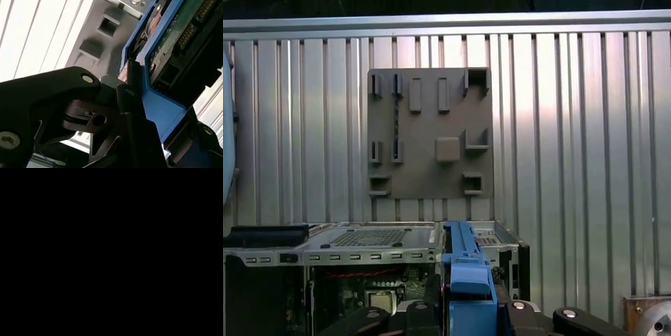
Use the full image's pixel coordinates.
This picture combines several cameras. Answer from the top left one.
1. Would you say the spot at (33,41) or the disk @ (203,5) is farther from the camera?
The spot at (33,41).
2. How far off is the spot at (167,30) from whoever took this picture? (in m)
About 0.151 meters.
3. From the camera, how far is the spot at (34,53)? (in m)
About 0.487 meters.
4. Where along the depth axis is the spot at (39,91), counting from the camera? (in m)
About 0.093 meters.
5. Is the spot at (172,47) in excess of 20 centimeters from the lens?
No.
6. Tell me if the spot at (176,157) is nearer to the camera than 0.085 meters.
No.
